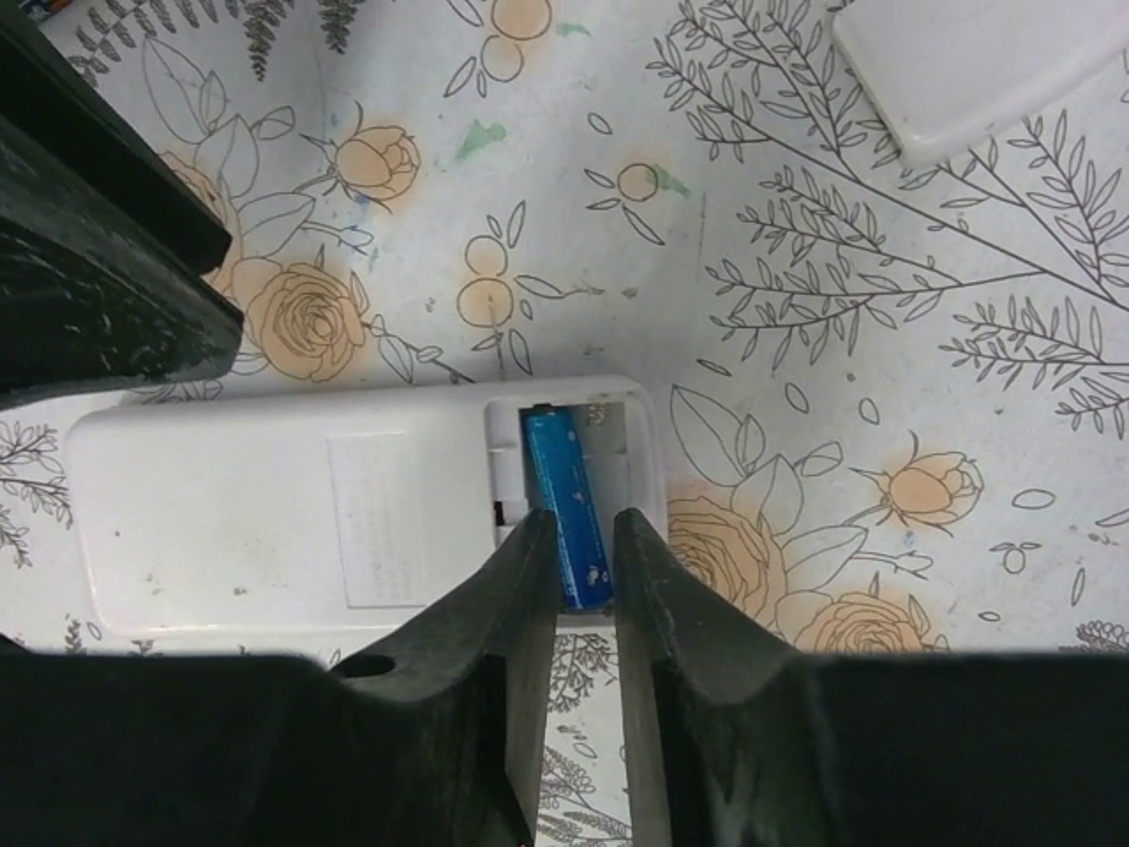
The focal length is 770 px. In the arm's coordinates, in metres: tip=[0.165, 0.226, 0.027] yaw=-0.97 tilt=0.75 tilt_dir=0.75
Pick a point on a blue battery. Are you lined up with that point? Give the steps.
Blue battery: at (551, 436)
Where the gripper would land, going straight down: (591, 512)
Gap right in the picture ≈ -0.008 m
Gap up in the picture ≈ 0.016 m
Picture right, in the arm's axes = (cos(yaw), sin(yaw)) = (cos(-0.97), sin(-0.97)) = (0.565, -0.825)
Picture up, in the arm's axes = (-sin(yaw), cos(yaw)) = (0.825, 0.565)
Move = gap right × picture right + gap up × picture up = -0.008 × (0.565, -0.825) + 0.016 × (0.825, 0.565) = (0.009, 0.016) m
Target = tip + move = (0.165, 0.226) + (0.009, 0.016) = (0.174, 0.242) m
Distance to move = √(0.009² + 0.016²) = 0.018 m
Lined up (within 0.02 m)? 0.018 < 0.02, so yes
